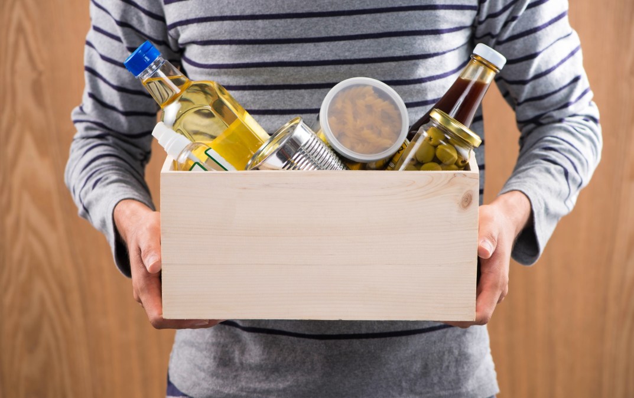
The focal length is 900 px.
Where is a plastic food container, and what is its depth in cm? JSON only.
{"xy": [364, 120], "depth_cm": 102.7}
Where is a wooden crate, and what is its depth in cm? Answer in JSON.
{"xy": [318, 244], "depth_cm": 98.8}
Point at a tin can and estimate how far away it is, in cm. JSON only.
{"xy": [295, 150], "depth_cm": 97.3}
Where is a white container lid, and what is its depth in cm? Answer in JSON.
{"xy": [370, 115], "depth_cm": 102.9}
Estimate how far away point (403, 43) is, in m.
1.220
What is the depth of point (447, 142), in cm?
99.1
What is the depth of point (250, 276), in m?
1.004
